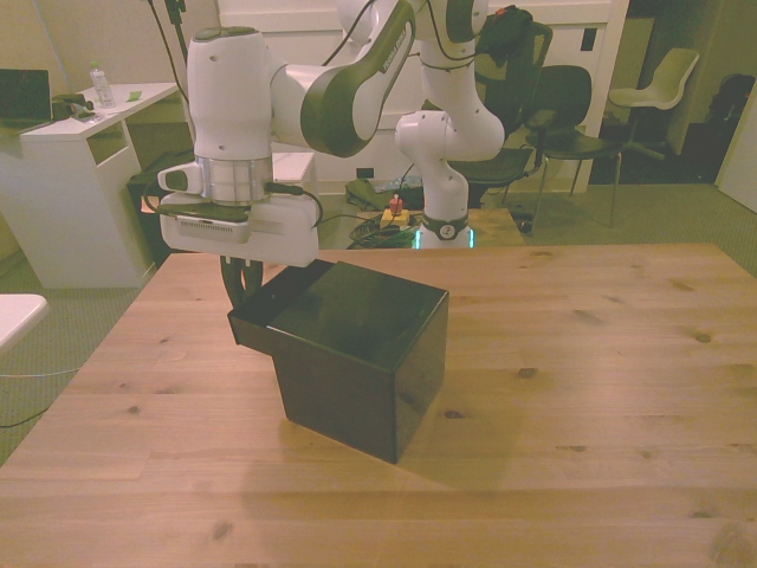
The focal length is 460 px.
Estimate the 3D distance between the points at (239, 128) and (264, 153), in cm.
4.0
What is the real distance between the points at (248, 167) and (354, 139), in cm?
12.1
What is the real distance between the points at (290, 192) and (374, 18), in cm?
25.6
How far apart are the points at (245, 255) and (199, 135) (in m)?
0.145
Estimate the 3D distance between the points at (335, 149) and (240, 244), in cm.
16.2
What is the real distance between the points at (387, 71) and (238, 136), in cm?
19.9
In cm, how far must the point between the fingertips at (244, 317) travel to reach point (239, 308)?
2.0
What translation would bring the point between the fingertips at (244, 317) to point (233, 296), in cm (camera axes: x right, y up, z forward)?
-0.7, 3.0, -2.4
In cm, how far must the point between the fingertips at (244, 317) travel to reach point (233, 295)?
4.0
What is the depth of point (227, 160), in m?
0.498
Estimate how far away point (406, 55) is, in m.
0.604
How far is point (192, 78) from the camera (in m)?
0.474
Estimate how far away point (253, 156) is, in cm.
50.8
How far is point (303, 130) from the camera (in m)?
0.526
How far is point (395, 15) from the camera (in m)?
0.576
